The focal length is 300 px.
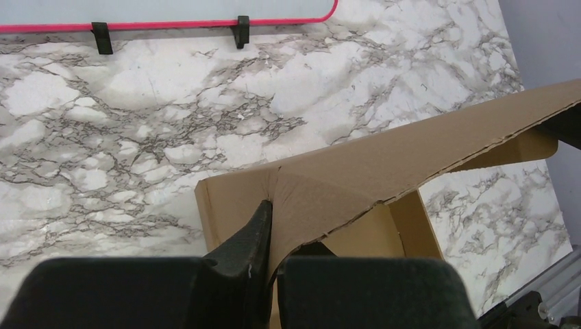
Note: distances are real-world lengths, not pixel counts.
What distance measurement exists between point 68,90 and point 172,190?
14.5 cm

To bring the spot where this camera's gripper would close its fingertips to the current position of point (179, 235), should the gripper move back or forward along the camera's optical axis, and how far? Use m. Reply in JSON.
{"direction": "forward", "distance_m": 0.175}

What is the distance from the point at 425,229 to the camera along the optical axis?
38.1 centimetres

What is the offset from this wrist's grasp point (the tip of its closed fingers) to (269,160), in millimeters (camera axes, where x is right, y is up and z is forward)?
(-23, 28, 230)

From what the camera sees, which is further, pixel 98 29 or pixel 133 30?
pixel 133 30

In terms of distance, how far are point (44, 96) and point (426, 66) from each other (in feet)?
1.795

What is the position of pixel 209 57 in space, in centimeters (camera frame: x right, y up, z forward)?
(-10.3, 13.6, 36.5)

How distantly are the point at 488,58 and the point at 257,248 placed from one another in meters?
0.709

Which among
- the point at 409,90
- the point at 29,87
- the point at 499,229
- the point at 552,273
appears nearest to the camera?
the point at 29,87

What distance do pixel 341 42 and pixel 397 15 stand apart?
0.470 ft

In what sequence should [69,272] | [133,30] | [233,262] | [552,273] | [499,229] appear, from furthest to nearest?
[552,273] > [499,229] > [133,30] > [233,262] > [69,272]

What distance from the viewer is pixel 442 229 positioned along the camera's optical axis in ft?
1.589

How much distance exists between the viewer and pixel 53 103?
293 millimetres

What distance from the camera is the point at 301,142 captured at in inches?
15.78

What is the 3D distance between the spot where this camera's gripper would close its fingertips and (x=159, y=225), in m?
0.220

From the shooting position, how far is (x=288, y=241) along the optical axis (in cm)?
9.1

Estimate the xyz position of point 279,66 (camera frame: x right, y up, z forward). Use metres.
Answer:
(-0.019, 0.138, 0.403)

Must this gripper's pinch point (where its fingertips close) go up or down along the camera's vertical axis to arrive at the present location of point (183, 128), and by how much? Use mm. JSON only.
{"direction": "up", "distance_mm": 64}

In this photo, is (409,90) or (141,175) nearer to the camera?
(141,175)

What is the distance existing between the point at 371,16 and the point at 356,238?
1.171 ft

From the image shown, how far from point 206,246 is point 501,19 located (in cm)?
76.0

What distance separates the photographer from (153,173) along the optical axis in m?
0.322

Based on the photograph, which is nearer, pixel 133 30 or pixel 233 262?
pixel 233 262

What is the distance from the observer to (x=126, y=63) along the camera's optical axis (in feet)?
1.068

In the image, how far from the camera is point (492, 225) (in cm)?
53.7

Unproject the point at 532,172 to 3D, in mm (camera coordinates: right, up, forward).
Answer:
(499, -9, 612)

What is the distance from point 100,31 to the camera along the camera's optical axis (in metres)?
0.288
